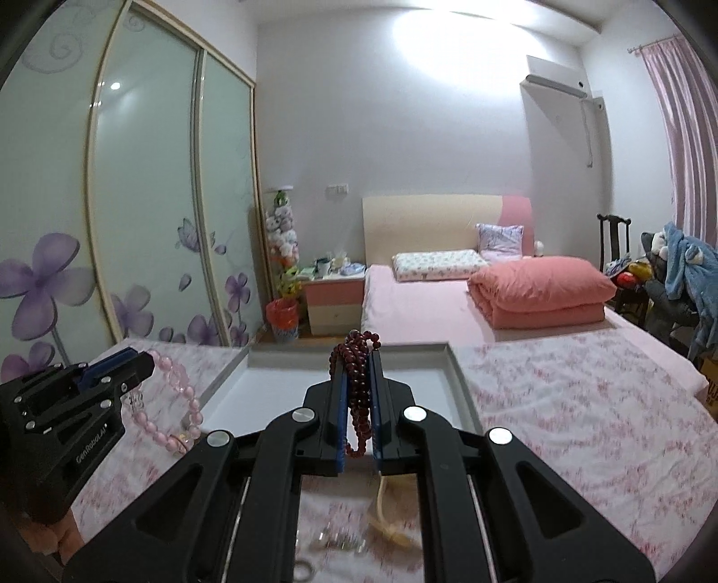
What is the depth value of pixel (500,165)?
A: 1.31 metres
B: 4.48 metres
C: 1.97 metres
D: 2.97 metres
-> C
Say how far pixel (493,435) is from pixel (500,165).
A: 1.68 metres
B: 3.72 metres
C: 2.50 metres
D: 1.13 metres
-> C
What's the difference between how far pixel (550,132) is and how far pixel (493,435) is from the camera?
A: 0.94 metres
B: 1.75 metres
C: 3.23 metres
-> B
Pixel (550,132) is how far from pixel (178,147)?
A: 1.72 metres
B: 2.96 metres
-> B
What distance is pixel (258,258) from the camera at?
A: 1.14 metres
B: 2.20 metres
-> B
